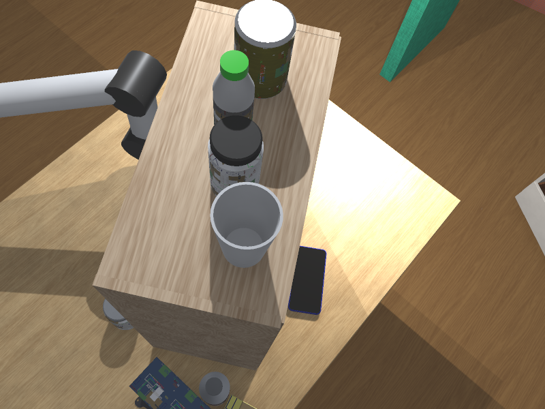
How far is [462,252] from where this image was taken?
206.4 cm

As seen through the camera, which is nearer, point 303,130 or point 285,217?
point 285,217

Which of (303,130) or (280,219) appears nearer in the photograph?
(280,219)

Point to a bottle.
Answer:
(233, 87)

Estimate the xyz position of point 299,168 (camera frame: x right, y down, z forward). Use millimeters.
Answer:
(35, -46, 647)

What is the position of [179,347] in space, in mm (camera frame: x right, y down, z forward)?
(-175, 270, 949)

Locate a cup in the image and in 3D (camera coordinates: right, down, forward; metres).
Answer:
[246,222], at (-0.031, 0.021, 0.592)

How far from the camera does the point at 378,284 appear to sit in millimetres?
1123

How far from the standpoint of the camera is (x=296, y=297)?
42.82 inches

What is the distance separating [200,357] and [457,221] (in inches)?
57.14

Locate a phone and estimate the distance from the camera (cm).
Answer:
(308, 281), 110.4 cm

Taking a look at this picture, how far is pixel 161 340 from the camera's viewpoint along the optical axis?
90.0cm

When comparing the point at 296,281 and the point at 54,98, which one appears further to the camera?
the point at 296,281

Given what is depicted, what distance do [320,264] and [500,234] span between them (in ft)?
4.279

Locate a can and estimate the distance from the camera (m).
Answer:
[266,43], 0.585 m

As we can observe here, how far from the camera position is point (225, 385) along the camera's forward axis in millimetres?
907

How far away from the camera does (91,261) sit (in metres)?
1.090

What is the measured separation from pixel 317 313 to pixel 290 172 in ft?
1.703

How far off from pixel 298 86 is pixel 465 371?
5.158 feet

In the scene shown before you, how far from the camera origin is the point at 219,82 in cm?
54.7

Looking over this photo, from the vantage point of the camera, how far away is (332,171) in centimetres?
122.7
